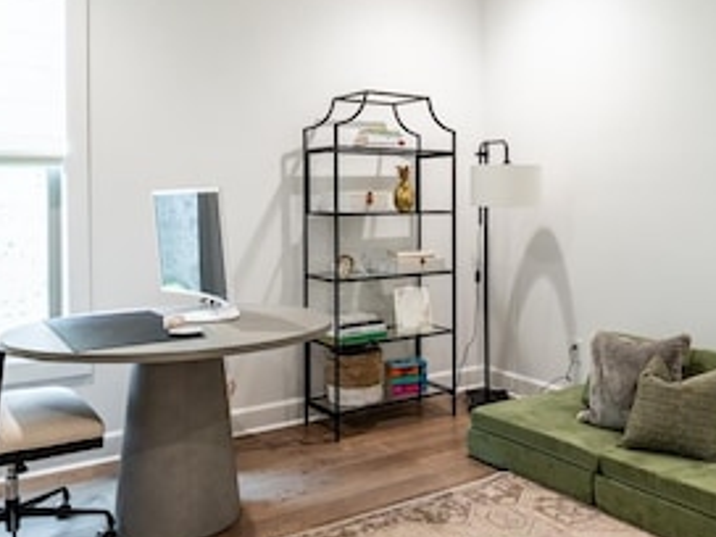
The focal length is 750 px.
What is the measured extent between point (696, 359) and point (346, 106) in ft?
8.17

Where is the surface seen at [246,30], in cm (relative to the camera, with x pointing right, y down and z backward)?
(-59, -133, -422)

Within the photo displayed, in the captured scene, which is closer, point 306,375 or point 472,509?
point 472,509

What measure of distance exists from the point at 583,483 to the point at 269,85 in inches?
106

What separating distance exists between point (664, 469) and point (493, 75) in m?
2.92

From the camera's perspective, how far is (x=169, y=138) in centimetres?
407

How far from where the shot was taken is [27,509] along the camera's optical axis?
10.1 ft

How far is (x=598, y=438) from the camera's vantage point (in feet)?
10.7

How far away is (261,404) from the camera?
445 cm

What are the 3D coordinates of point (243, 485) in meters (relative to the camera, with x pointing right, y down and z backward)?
(-0.48, 0.96, -3.59)

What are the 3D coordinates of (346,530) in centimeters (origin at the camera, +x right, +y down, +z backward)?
(-2, 101, -306)

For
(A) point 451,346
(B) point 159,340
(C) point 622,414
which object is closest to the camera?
(B) point 159,340

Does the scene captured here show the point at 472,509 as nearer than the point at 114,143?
Yes

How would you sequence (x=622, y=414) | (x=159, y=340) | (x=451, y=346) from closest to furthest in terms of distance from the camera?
(x=159, y=340) → (x=622, y=414) → (x=451, y=346)

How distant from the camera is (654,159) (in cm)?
377

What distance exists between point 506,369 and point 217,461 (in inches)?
93.2

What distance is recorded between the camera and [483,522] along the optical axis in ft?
10.0

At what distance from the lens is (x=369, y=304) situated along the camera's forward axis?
4.73m

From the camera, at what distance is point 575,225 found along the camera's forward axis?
4.32 metres

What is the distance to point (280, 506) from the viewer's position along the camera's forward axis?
10.9 feet

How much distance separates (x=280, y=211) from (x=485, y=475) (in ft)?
6.14

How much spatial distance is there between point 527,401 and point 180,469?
1.71m
